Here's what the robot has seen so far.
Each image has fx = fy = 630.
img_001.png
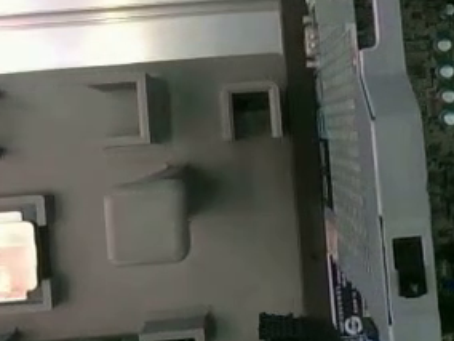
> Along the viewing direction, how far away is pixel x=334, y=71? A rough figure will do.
Around 27 cm
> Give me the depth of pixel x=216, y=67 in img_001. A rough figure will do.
Around 37 cm
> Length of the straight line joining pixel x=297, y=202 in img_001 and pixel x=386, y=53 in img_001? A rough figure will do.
Around 16 cm
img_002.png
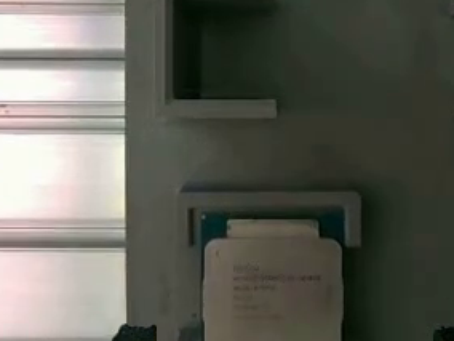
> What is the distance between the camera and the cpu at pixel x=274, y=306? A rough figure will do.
Around 20 cm
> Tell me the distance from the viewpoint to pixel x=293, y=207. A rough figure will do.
Around 20 cm
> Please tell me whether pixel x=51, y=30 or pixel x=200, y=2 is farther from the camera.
Pixel x=51, y=30
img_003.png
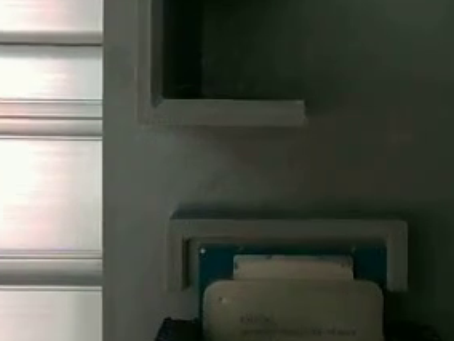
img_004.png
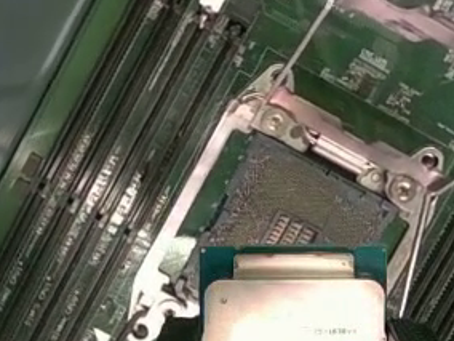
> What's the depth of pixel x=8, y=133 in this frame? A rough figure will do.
Around 20 cm
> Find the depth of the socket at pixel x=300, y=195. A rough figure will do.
Around 20 cm
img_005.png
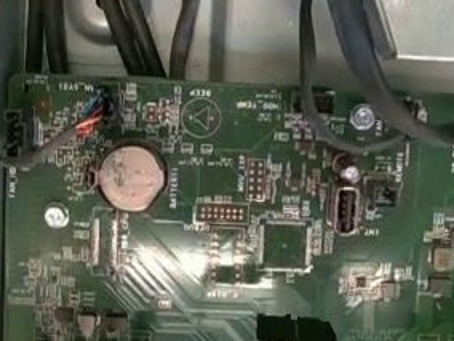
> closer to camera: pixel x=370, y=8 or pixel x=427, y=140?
Pixel x=370, y=8
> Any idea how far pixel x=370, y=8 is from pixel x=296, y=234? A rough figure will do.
Around 10 cm
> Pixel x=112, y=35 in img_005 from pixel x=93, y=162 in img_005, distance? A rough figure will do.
Around 4 cm
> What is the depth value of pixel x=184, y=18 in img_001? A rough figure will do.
Around 37 cm
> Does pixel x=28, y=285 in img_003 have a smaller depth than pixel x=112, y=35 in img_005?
Yes
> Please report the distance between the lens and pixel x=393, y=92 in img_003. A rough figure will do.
Around 16 cm
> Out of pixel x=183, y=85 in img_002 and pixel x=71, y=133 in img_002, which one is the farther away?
Pixel x=71, y=133 in img_002
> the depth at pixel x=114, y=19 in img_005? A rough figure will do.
Around 20 cm
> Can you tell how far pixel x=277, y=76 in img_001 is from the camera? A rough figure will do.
Around 37 cm
